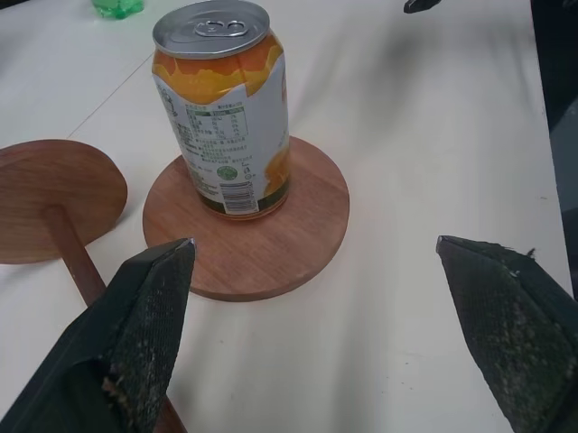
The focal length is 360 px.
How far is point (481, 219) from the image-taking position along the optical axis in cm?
23.4

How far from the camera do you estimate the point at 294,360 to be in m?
0.189

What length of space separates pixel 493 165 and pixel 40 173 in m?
0.294

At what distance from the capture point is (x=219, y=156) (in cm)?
17.4

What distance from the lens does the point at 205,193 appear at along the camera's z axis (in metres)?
0.205

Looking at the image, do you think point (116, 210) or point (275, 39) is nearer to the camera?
point (275, 39)

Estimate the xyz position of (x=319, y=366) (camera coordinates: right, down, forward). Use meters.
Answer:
(0.016, 0.078, 0.186)

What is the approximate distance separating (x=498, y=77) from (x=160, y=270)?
14.27 inches

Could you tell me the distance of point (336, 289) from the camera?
0.211 m

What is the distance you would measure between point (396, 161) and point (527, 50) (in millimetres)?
217

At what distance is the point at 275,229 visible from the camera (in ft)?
0.743

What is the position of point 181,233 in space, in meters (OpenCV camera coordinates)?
(-0.070, 0.010, 0.230)

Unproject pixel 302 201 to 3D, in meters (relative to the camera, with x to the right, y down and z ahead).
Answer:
(0.009, -0.011, 0.238)

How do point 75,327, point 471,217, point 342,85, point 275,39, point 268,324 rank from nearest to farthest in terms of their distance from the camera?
point 75,327, point 275,39, point 268,324, point 471,217, point 342,85

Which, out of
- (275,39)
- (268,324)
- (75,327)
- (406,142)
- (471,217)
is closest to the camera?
(75,327)

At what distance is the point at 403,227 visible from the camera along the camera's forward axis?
0.763 feet

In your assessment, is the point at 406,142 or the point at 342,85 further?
the point at 342,85

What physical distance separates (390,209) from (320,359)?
0.110 m

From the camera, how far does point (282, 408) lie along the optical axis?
17.6 cm

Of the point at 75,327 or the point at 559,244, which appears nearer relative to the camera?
the point at 75,327

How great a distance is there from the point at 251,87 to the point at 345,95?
0.192m

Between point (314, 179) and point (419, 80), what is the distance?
0.543 feet

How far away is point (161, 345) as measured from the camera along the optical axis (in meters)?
0.076
